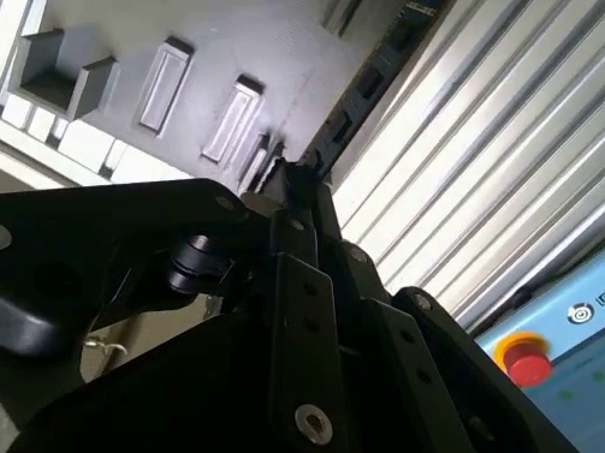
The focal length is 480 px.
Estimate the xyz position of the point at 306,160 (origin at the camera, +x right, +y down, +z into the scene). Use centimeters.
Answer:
(0.1, -2.3, 16.5)

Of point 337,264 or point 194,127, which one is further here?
point 194,127

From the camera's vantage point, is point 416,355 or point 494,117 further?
point 494,117

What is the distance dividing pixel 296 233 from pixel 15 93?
0.23 meters

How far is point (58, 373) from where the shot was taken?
6.7 cm

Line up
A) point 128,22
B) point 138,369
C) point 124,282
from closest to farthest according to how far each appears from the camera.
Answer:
point 138,369 < point 124,282 < point 128,22

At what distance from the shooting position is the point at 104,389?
0.207ft

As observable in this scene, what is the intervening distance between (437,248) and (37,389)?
31.4 cm

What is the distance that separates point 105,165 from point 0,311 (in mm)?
283

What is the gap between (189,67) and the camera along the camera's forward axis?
28.3cm

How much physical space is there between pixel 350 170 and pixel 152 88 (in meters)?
0.14

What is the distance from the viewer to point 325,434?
2.47 inches

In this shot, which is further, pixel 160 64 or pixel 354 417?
pixel 160 64

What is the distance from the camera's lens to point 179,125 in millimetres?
299

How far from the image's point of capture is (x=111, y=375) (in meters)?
0.07

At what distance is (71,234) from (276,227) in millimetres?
47

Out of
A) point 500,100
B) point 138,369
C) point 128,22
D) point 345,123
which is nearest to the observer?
point 138,369

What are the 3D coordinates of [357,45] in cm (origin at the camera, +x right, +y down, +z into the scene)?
(3.2, -10.6, 27.7)

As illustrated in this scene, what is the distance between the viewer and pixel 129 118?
29.8cm

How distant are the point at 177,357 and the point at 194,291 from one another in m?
0.03

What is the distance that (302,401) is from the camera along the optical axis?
0.07 metres

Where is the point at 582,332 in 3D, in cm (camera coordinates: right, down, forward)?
(19.6, 7.4, 33.9)

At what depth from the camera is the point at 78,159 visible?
0.32 metres
